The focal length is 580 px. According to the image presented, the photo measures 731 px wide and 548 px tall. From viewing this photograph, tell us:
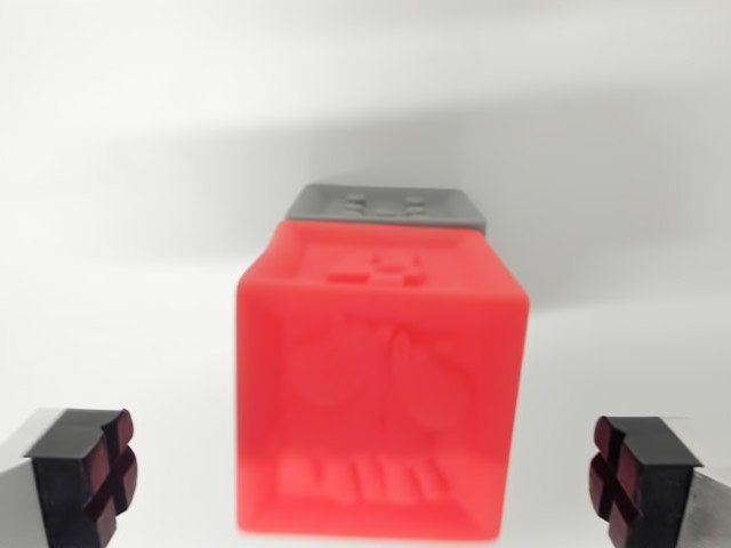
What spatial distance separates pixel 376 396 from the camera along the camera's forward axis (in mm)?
111

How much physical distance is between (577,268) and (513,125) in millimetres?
57

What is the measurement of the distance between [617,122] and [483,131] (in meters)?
0.04

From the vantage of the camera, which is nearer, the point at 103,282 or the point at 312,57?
the point at 312,57

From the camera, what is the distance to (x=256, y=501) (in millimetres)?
117

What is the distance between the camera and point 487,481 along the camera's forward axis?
0.12 meters

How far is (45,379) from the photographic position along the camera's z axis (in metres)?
0.23

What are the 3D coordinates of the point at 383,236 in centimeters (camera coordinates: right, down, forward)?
(0.2, -1.0, 14.7)

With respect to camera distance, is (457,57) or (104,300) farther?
(104,300)

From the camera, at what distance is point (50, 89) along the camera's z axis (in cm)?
19.5

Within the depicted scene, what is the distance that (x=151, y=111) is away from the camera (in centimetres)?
19.7

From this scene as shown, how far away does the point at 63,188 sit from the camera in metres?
0.20

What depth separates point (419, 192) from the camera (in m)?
0.20

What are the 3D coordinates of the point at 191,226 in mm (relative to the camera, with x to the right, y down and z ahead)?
(-66, -18, 208)

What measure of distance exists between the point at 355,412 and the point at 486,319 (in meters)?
0.03

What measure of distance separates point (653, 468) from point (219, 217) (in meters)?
0.16

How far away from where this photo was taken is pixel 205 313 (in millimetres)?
217

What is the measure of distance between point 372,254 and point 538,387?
0.394 feet

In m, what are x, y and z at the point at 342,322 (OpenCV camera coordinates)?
(-0.006, 0.009, 0.107)

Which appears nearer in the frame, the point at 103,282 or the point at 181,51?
the point at 181,51

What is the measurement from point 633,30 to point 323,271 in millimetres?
140
